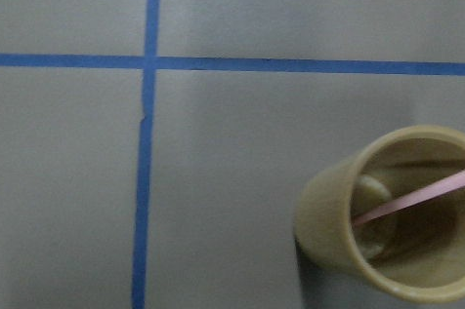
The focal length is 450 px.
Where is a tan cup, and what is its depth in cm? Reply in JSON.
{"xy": [432, 251], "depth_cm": 26.0}
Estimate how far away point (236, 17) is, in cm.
35.2
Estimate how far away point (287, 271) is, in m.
0.330
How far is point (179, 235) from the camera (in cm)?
33.2
